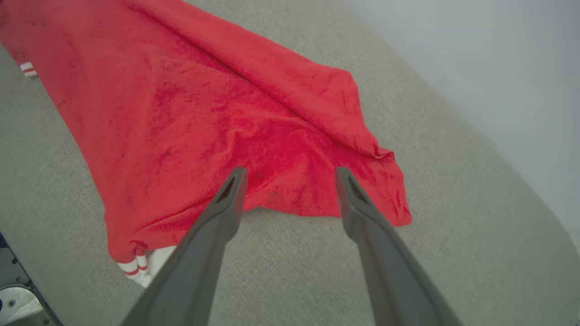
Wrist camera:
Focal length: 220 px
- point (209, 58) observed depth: 24 cm
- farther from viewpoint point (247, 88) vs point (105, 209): point (247, 88)
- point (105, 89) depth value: 20 cm
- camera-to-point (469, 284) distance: 24 cm
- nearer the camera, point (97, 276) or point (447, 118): point (97, 276)
